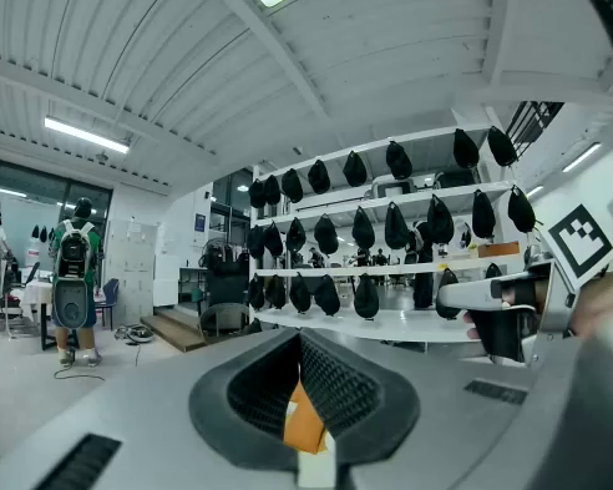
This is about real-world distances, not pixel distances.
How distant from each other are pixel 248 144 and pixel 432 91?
2511 mm

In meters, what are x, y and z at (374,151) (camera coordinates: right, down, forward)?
(0.496, -0.669, 1.234)

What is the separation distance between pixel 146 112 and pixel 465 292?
3.068m

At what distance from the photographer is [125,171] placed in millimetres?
2620

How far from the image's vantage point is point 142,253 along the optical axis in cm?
286.1

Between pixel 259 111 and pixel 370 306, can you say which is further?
pixel 259 111

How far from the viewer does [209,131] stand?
217.1cm

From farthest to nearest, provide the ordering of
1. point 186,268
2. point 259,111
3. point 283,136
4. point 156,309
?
point 186,268 > point 156,309 > point 283,136 > point 259,111

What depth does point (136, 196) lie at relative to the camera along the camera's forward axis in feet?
9.421

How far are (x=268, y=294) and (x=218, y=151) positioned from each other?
99.12 inches

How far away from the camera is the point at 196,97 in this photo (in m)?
1.581

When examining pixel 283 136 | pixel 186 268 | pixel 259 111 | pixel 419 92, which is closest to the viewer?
pixel 419 92

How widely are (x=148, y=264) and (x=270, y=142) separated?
10.466 ft

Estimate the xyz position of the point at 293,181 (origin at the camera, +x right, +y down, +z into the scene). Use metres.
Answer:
(-0.097, -0.483, 1.377)

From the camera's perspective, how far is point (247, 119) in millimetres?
2048

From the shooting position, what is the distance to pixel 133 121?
5.045 feet

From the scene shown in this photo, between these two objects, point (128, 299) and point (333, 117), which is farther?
point (128, 299)

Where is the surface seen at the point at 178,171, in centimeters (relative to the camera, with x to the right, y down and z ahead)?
(-241.6, -138.7, 298.0)

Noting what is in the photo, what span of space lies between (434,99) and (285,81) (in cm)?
161.3

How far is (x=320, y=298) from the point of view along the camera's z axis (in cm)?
118.5

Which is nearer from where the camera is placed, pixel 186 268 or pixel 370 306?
pixel 370 306

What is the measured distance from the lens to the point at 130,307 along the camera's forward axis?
252.4 centimetres

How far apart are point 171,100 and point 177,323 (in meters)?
3.216
